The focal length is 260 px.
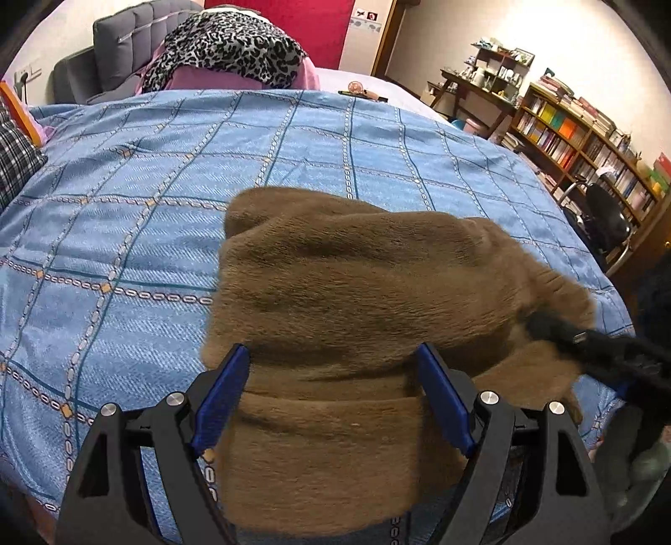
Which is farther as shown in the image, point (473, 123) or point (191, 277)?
point (473, 123)

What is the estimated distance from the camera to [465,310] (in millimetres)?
125

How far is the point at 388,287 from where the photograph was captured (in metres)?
0.13

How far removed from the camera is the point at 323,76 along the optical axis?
1.65 meters

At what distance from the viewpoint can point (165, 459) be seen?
41 mm

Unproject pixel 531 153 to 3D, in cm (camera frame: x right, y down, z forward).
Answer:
(195.3, -120.7, 173.4)

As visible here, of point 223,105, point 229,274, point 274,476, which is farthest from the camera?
point 223,105

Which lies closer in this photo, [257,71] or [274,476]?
[274,476]

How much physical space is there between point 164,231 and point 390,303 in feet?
0.82

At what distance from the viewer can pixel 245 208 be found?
0.509ft

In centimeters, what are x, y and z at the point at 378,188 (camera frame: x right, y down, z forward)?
(7.2, -13.5, 37.7)

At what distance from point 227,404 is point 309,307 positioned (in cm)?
6.1

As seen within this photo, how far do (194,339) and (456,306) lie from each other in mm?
188

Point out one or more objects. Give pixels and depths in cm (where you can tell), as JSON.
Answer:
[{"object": "blue checked bedspread", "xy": [126, 201], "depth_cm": 24.8}, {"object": "grey headboard", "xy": [122, 55]}, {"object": "black chair", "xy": [608, 218]}, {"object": "leopard-print throw", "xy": [231, 42]}]

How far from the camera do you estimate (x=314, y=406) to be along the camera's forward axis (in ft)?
0.34

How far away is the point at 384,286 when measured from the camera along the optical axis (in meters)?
0.13

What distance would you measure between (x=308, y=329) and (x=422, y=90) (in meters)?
4.85

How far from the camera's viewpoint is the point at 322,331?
121 mm
